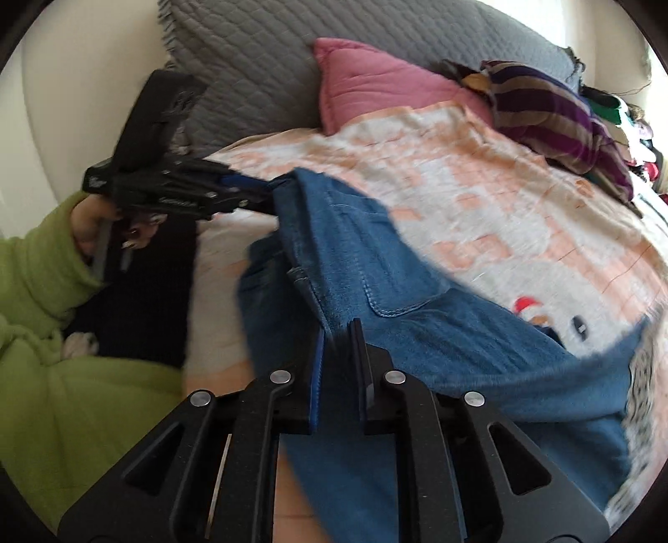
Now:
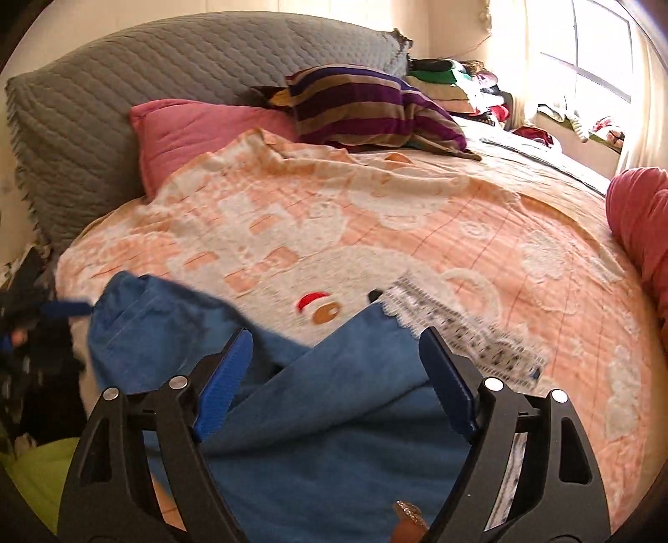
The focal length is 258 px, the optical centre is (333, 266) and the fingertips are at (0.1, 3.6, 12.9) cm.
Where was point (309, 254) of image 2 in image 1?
[520, 254]
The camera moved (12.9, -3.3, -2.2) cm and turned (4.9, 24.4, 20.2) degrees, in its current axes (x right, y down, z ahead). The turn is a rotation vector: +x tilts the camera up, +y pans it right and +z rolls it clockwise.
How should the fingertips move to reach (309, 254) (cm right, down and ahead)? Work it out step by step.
Same point in image 1: (520, 254)
Lens distortion: too large to triangulate
Estimated depth: about 36.4 cm
Right of the camera = (x - centre x) * depth / focal length = (309 - 333) * 36.4 / 258 = -3.4 cm
Down from the camera = (y - centre y) * depth / focal length = (254 - 266) * 36.4 / 258 = -1.7 cm
Offset = (right, down, depth) - fingertips = (-3.4, -1.7, 36.4) - (0.1, 3.6, 12.9) = (-3.5, -5.3, 23.5) cm
Between the fingers? no
